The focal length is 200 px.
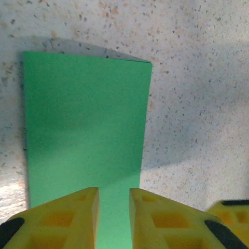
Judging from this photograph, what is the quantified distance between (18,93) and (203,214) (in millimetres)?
95

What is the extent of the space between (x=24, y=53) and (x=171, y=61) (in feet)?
0.390

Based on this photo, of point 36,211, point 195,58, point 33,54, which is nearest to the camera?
point 36,211

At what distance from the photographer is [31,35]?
0.313 feet

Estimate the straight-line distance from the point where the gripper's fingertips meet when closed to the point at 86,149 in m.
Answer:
0.049

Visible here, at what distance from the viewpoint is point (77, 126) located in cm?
12.5

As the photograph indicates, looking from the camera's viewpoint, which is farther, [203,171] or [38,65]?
[203,171]

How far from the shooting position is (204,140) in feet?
0.833

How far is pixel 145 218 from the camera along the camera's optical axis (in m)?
0.064

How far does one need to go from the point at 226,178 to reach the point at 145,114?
0.255m

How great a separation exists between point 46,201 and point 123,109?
8.0cm

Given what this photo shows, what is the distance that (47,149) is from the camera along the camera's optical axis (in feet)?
0.378

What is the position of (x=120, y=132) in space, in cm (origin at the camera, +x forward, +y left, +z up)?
(15.1, 0.3, -0.6)

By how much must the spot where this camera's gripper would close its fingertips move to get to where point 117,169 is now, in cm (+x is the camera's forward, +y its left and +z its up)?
(6.6, 0.1, -0.1)

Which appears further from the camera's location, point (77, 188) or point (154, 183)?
point (154, 183)

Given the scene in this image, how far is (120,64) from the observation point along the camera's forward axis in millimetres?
136

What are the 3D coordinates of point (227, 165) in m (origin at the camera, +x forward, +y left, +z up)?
(0.331, -0.163, -0.065)

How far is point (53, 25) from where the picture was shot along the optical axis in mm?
101

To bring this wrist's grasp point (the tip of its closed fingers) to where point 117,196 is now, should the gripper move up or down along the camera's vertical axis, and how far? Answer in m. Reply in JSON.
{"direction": "down", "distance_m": 0.026}

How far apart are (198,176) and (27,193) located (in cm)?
21.8

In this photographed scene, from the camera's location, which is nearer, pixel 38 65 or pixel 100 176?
pixel 38 65

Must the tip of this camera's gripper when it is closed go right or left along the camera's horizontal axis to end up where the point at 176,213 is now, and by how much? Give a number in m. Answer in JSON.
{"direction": "right", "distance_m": 0.023}

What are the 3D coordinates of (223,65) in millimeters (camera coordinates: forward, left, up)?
(239, -114, 68)

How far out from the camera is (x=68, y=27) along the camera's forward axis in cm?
10.7

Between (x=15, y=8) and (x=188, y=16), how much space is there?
0.463 feet

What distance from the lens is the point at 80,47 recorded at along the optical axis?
0.375 ft

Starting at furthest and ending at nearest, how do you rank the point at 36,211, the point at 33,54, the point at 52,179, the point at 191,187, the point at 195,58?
the point at 191,187 > the point at 195,58 > the point at 52,179 > the point at 33,54 > the point at 36,211
